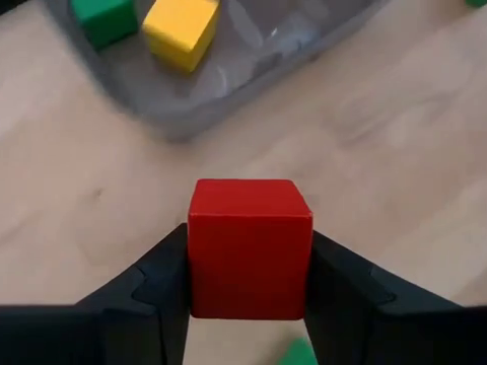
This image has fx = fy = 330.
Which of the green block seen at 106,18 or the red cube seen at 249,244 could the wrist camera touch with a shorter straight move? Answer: the red cube
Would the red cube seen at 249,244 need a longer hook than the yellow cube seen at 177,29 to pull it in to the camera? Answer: no
